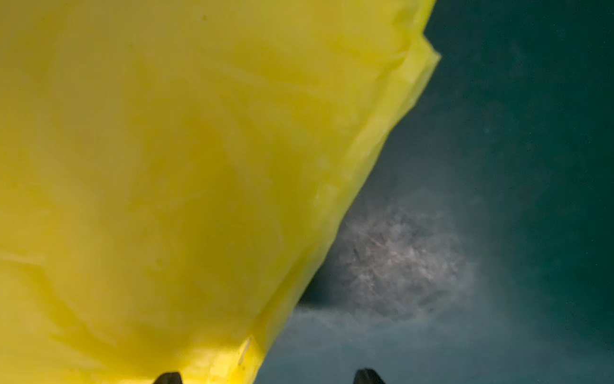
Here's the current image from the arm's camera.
point (x=382, y=310) or point (x=376, y=146) nearer to camera
Answer: Point (x=376, y=146)
point (x=599, y=206) or point (x=99, y=109) nearer to camera
Answer: Point (x=99, y=109)
point (x=568, y=346) or point (x=104, y=64) nearer to camera
Answer: Point (x=104, y=64)
What's the distance to point (x=564, y=254) from the camera position?
Answer: Around 4.4 inches
Give an estimate of the distance between point (x=568, y=346) and point (x=99, y=109).
Answer: Around 6.8 inches
